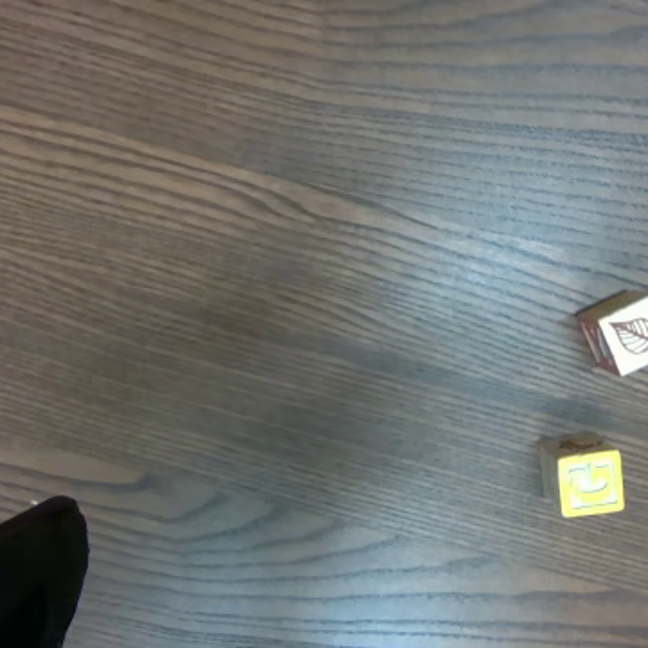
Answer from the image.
What's the lateral misalignment of the block @ column 625, row 324 relative to the jaws (cm)? Digits only. Positive means right.
Answer: 11.1
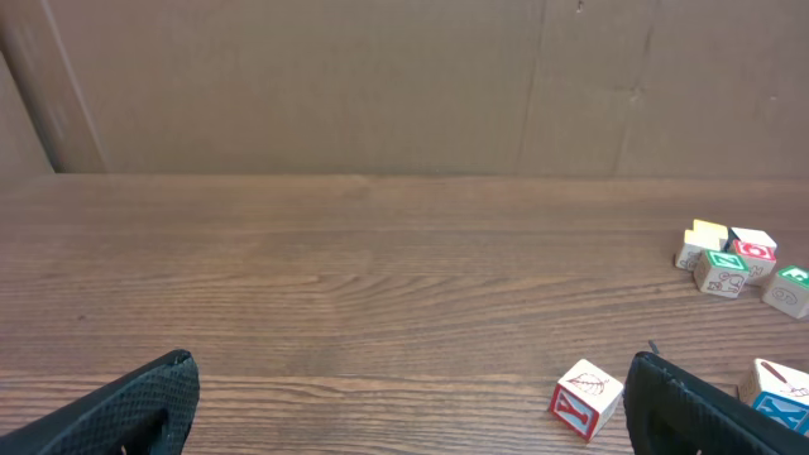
What's the lateral misalignment of the white block @ column 785, row 295 relative to the jaws (cm)? Digits only. Use signs: + is right.
Answer: 33.7
